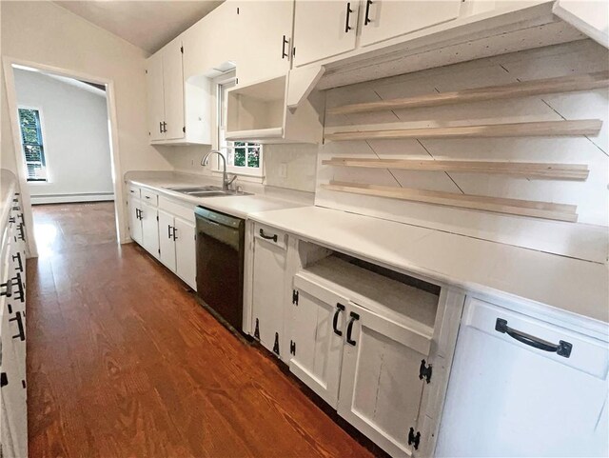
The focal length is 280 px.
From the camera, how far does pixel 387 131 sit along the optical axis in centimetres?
149

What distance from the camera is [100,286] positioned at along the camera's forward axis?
2549 mm

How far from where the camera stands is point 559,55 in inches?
40.6

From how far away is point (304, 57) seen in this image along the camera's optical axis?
151cm

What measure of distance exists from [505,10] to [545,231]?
2.60ft

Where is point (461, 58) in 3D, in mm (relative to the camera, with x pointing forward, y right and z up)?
(1212, 677, 732)

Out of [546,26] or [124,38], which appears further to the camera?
[124,38]

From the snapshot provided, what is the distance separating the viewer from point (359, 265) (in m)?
1.52

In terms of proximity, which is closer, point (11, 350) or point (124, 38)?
point (11, 350)

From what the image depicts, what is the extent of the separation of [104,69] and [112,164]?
1115 millimetres

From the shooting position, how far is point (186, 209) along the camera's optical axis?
7.55 feet

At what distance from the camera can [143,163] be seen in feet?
12.6

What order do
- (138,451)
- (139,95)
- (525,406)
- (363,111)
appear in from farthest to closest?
1. (139,95)
2. (363,111)
3. (138,451)
4. (525,406)

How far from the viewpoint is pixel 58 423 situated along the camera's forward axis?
4.08 ft

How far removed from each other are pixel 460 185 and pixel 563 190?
1.18ft

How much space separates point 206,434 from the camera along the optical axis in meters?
1.24

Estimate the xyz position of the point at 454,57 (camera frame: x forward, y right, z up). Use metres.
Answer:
(1.21, 0.64, 0.73)

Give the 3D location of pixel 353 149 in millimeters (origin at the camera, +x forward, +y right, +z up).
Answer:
(1704, 296, 483)

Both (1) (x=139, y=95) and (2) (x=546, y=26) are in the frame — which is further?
(1) (x=139, y=95)

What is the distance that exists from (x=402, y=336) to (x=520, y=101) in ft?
3.41

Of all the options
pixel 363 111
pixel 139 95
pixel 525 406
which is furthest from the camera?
pixel 139 95

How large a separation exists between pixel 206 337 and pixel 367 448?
3.83 feet

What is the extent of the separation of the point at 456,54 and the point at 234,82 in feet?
7.32
